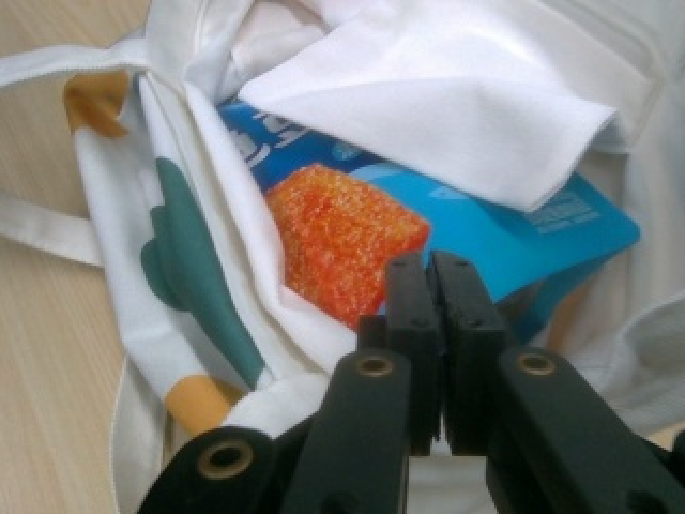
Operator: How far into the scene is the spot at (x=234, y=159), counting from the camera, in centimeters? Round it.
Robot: Its depth is about 19 centimetres.
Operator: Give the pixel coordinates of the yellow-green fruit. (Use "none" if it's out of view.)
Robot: none
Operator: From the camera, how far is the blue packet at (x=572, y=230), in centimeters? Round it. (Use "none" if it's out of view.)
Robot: 17 centimetres or so.
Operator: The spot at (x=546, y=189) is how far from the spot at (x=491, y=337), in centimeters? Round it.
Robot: Somewhere around 11 centimetres.
